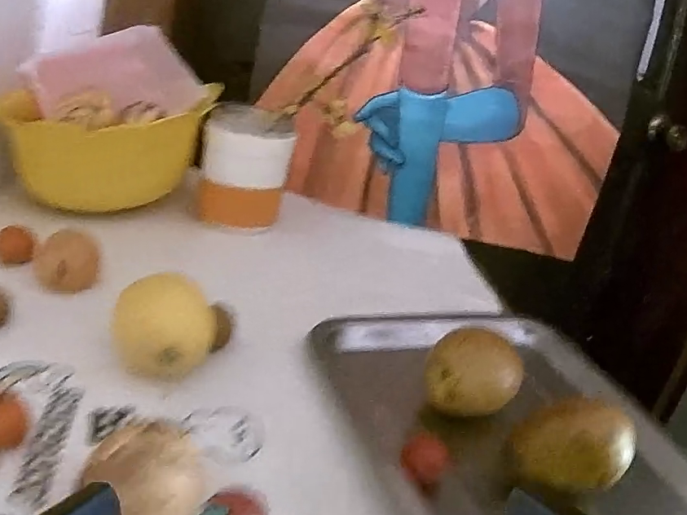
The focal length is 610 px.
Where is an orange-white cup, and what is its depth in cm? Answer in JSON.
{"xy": [247, 143], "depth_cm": 49.1}
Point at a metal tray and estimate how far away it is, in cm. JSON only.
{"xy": [373, 359], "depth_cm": 39.2}
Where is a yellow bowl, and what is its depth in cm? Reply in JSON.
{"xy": [70, 168], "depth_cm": 45.0}
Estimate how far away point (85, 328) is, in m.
0.357
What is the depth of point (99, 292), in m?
0.399
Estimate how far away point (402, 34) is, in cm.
77.3
